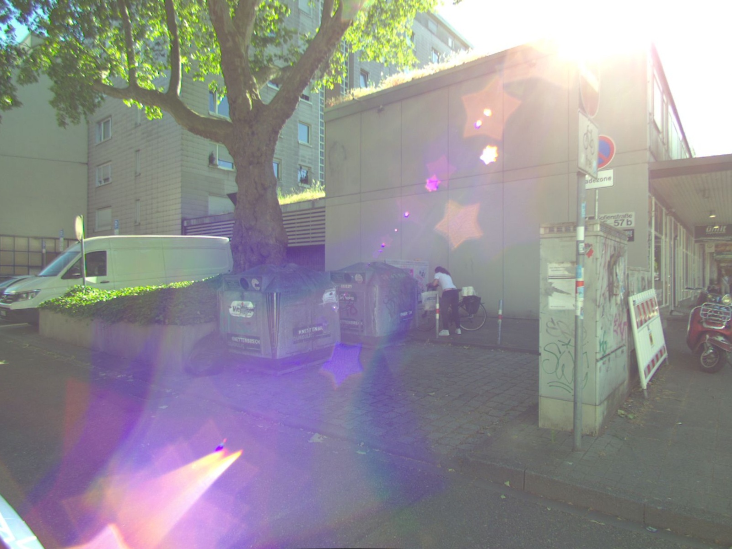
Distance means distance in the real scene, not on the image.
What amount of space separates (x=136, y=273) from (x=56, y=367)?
6.19 metres

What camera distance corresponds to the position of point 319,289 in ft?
23.8

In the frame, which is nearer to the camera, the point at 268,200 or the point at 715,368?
the point at 715,368

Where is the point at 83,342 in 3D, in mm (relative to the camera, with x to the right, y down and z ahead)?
(-5943, 1396, 9436)

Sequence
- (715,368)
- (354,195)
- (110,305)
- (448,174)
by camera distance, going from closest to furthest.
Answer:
(715,368) < (110,305) < (448,174) < (354,195)

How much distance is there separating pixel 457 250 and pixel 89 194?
88.4 ft

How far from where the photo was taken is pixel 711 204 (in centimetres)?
1445

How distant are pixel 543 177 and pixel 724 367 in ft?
21.7

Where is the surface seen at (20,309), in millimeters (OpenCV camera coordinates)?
(-8914, 883, 11491)

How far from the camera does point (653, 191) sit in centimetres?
1049

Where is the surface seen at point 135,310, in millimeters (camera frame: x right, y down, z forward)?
(-4107, 623, 8010)

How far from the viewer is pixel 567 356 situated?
7.87 meters

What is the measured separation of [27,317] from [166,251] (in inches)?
164

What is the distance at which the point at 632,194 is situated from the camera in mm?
10618

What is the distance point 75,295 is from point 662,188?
49.0 ft

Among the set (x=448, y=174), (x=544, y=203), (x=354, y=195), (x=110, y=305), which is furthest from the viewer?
(x=354, y=195)

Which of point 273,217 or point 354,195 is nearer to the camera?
point 273,217

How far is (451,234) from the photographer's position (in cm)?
1345

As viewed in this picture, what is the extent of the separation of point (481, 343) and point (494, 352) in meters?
0.57

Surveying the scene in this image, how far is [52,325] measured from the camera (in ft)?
34.8

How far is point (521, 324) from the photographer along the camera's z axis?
11.8 meters

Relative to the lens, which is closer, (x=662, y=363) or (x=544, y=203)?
(x=662, y=363)

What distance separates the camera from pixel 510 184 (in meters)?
12.4
